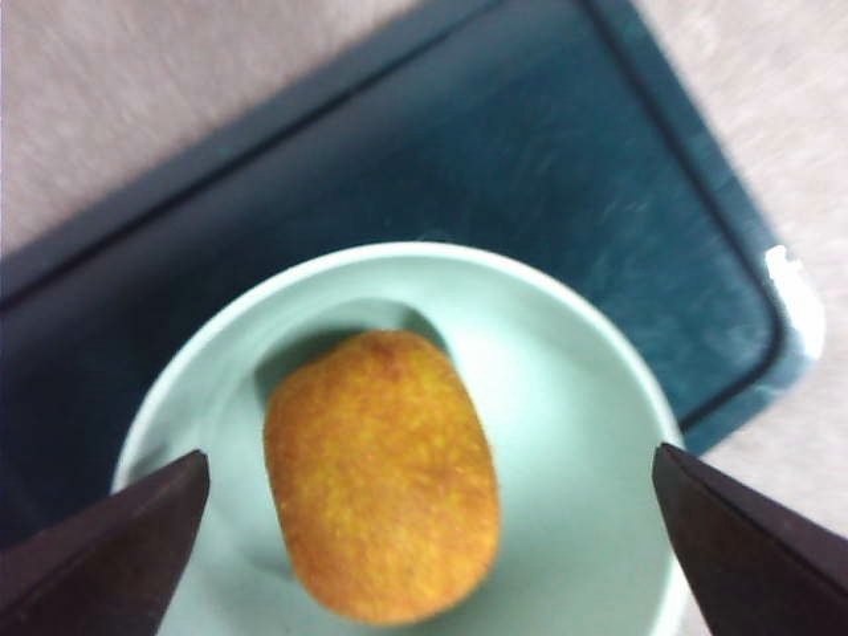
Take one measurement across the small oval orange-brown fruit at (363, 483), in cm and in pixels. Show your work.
Real span ≈ 5.3 cm
Edge pixels: (276, 507), (489, 450)
Span in pixels = √((489 − 276)² + (507 − 450)²) = 220 px
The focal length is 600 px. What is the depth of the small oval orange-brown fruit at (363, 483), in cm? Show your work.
Depth = focal length × real span / span in pixels = 600 × 5.3 / 220 = 14.5 cm
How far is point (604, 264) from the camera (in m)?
0.188
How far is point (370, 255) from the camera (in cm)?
12.7
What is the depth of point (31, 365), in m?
0.170
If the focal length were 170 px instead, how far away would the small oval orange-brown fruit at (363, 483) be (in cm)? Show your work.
Depth = focal length × real span / span in pixels = 170 × 5.3 / 220 = 4.1 cm
